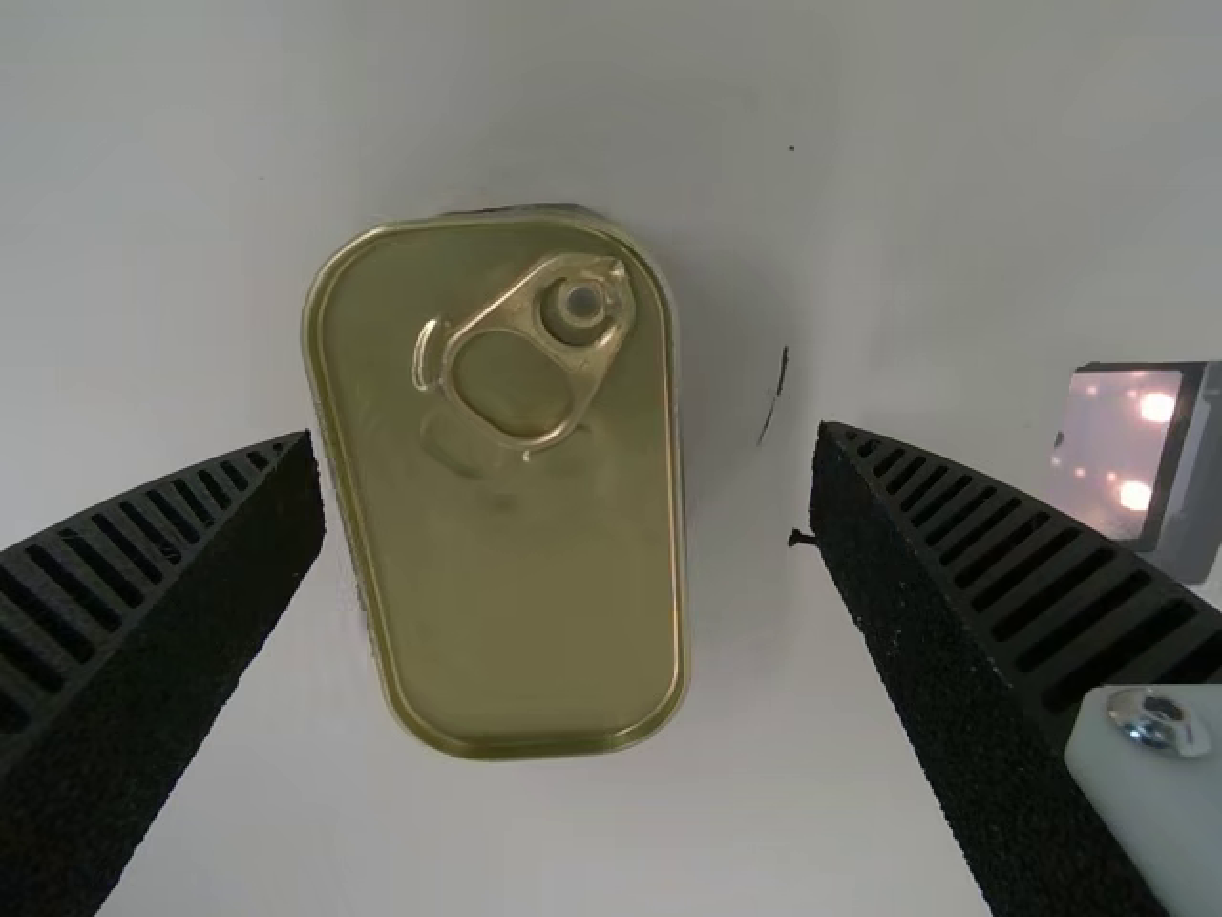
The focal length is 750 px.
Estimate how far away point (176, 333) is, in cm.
16.1
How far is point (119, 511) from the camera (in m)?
0.09
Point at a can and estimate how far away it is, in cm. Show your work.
Location: (489, 352)
Endpoints: (338, 501), (680, 468)
Size in the image = sqrt((680 - 338)^2 + (501 - 468)^2) = 344 px
Physical size ≈ 5.7 cm
Distance from the camera = focal length * physical size / size in the image = 750 * 5.7 / 344 = 12.4 cm
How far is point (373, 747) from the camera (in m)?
0.21
